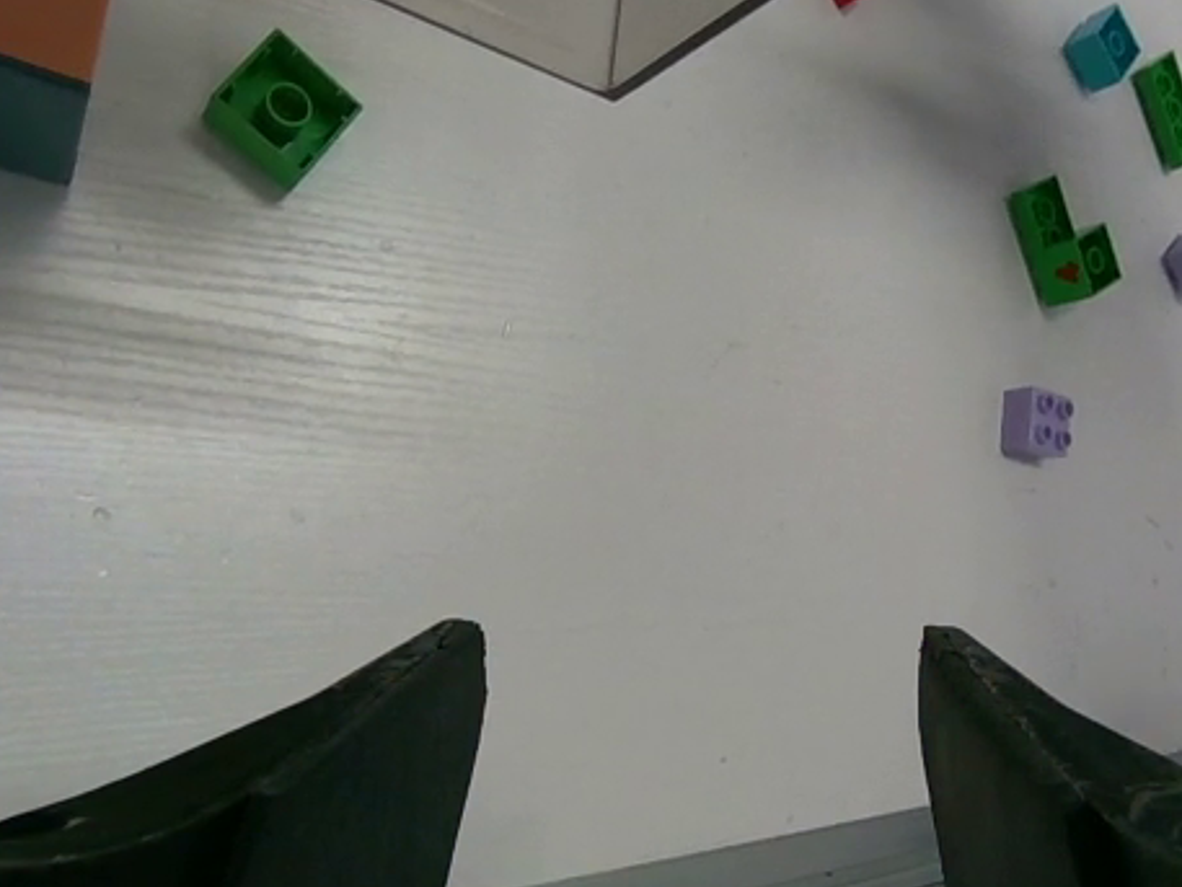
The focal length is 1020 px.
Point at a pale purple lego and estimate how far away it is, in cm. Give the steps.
Location: (1038, 417)
Opposite edges: (1037, 389), (1037, 459)
Size in the image = 459 - 389 = 70 px
Actual size ≈ 3.6 cm
Depth = focal length × actual size / size in the image = 1020 × 3.6 / 70 = 52.5 cm
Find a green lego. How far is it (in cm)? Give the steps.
Location: (278, 109)
Opposite edges: (242, 153), (320, 67)
Size in the image = √((320 - 242)² + (153 - 67)²) = 116 px
Actual size ≈ 3.6 cm
Depth = focal length × actual size / size in the image = 1020 × 3.6 / 116 = 31.7 cm
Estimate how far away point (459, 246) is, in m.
0.36
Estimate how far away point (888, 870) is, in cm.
47.7
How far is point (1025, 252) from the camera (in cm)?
54.1
